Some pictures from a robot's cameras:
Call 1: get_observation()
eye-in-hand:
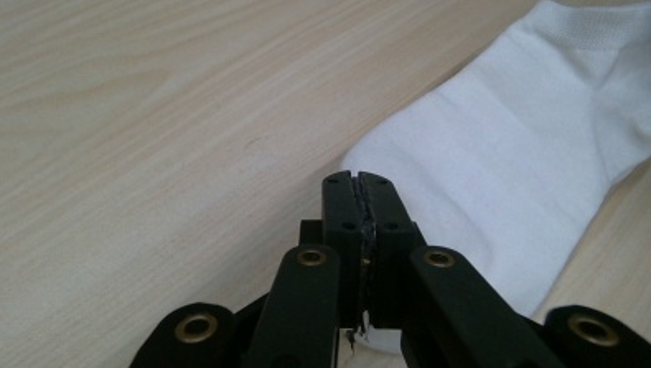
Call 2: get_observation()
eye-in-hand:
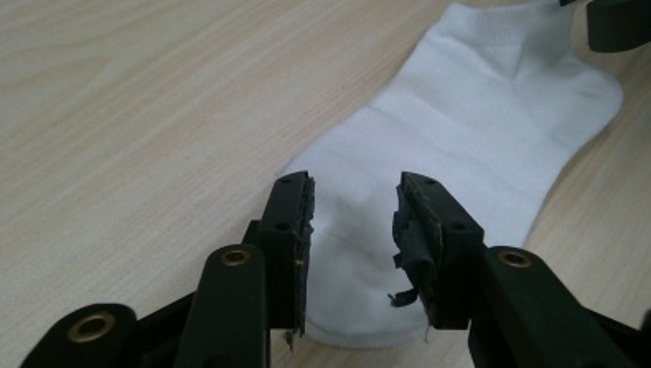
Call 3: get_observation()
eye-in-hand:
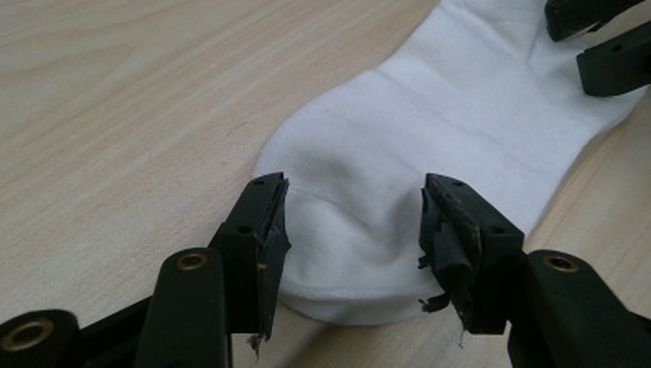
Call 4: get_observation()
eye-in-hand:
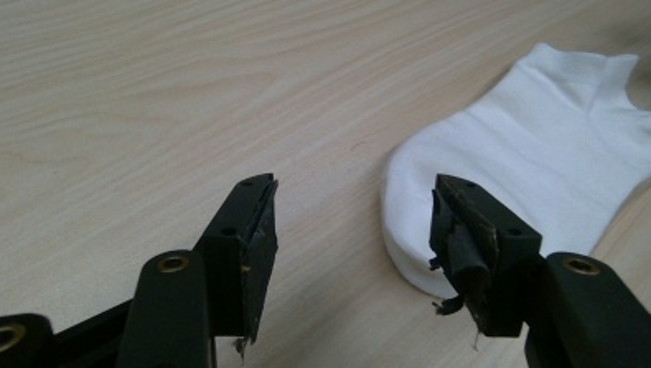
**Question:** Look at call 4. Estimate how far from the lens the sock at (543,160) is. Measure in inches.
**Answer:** 6.9 in, roughly.

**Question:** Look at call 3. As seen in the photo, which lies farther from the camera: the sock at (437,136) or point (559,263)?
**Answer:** The more distant is the sock at (437,136).

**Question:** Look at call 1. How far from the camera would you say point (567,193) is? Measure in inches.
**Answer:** Looks like 6.8 in.

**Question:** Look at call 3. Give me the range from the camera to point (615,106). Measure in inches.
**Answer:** About 5.9 in.

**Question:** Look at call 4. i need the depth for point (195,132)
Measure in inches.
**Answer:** About 6.3 in from the camera.

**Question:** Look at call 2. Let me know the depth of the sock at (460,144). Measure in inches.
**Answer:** Roughly 6.2 in.

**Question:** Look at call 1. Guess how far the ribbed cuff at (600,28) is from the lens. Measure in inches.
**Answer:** That's 7.7 in.

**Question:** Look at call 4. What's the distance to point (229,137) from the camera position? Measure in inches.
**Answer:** Close to 6.4 in.

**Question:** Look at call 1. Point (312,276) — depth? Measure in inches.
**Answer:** Somewhere near 2.7 in.

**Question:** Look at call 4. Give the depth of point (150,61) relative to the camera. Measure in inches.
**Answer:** It's about 7.1 in away.

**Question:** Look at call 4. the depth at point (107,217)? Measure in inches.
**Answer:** About 5.3 in.

